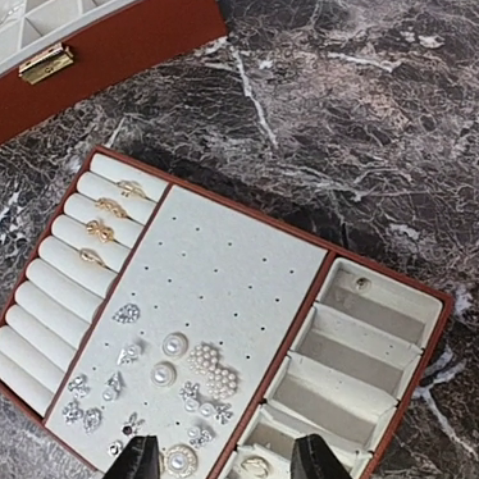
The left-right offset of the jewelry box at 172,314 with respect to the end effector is 0.025 m to the left.
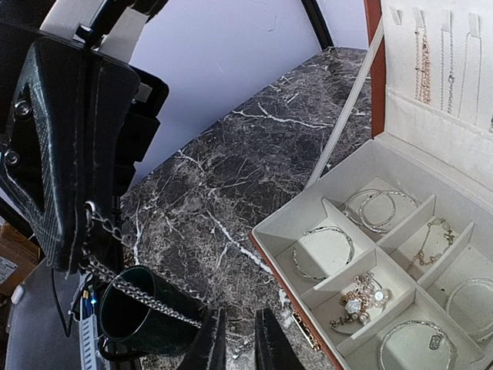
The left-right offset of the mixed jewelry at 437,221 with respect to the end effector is 0.198 m to the right.
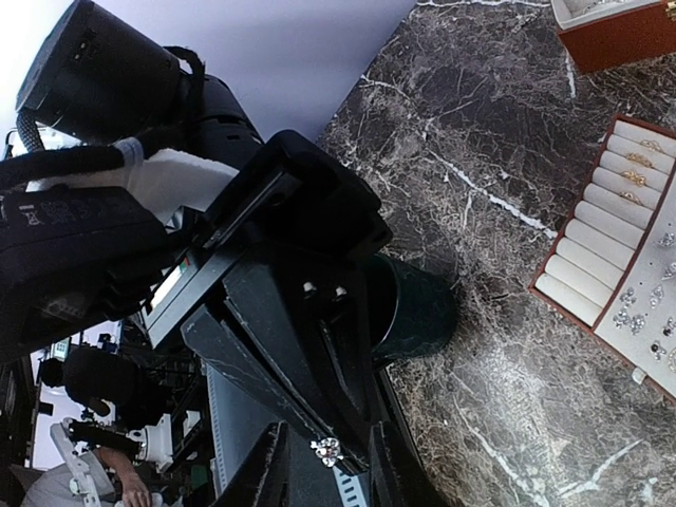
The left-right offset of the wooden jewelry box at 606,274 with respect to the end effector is 0.185 m to the right.
